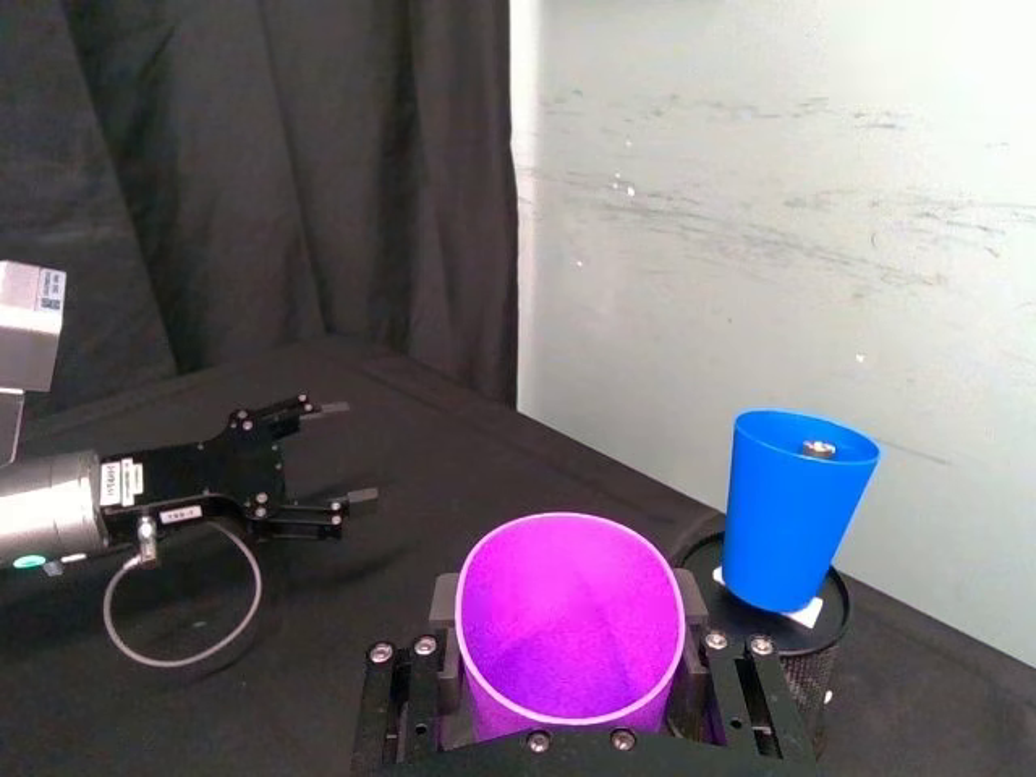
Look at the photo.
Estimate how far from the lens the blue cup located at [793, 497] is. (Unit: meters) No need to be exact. Around 0.27 meters.
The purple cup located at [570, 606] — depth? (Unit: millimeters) The purple cup located at [570, 606] sits about 168 millimeters away.
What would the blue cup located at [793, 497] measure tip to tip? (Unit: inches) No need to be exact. About 4 inches, I think.
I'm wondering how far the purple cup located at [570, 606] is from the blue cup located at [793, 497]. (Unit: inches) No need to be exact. Looks like 6 inches.
